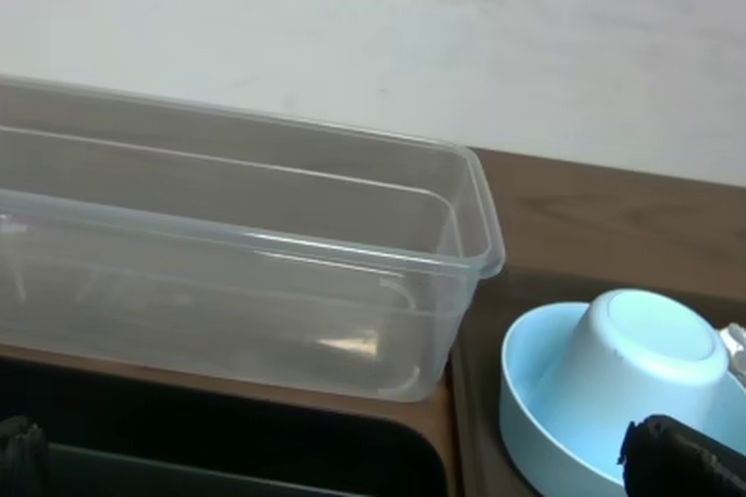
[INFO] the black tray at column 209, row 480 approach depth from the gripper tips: 12.4 centimetres.
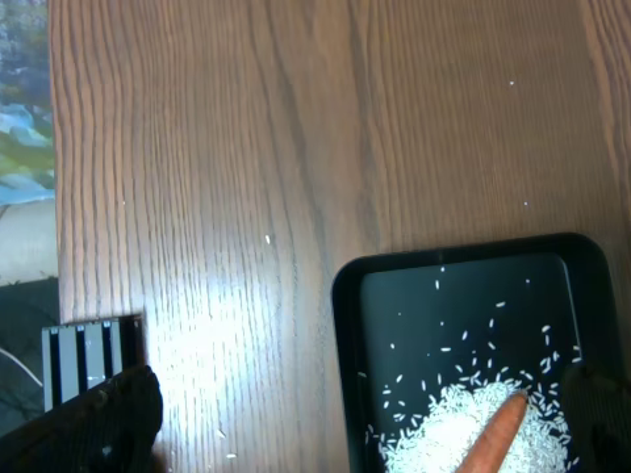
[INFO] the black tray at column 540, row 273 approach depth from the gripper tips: 20.6 centimetres.
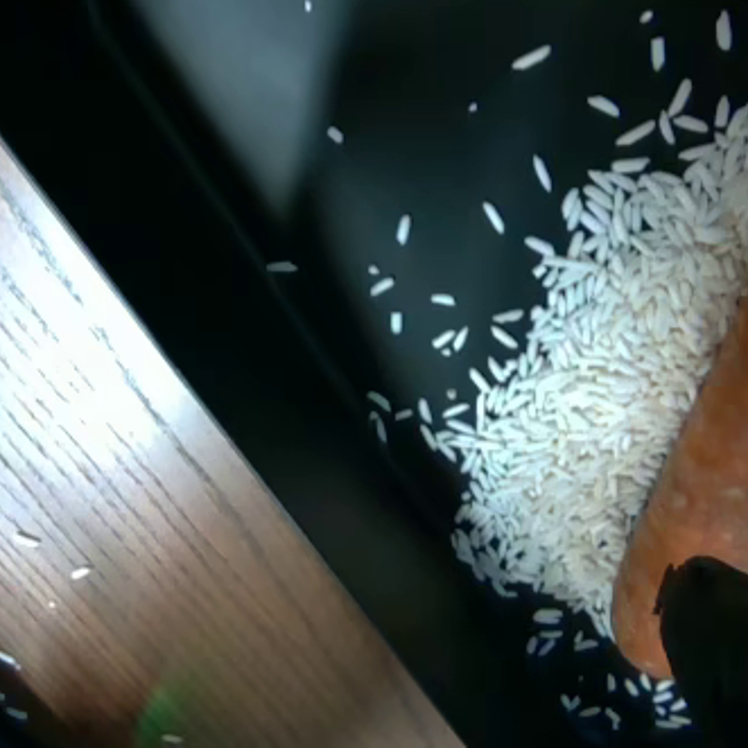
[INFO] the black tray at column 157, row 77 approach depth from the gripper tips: 8.3 centimetres.
